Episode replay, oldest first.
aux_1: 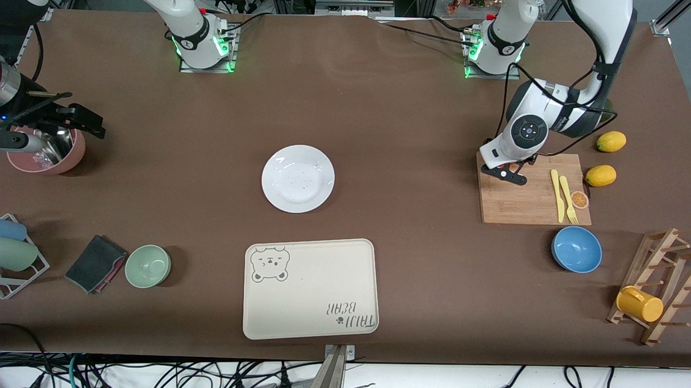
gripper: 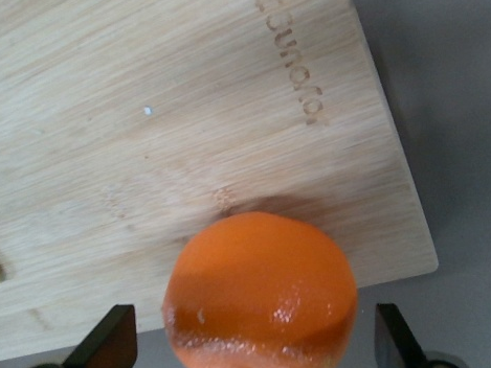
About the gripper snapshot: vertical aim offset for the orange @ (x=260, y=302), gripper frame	0.016 metres up.
